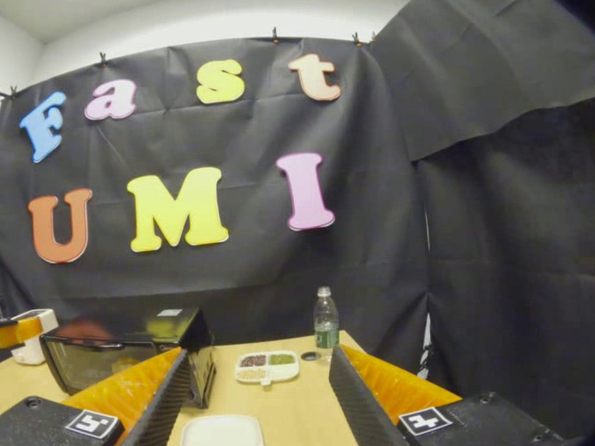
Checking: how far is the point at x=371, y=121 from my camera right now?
around 104.8 cm

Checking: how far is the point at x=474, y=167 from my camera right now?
around 70.5 cm

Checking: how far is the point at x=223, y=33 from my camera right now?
around 103.6 cm

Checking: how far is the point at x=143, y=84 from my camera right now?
around 92.6 cm

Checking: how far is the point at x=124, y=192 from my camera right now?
around 87.6 cm

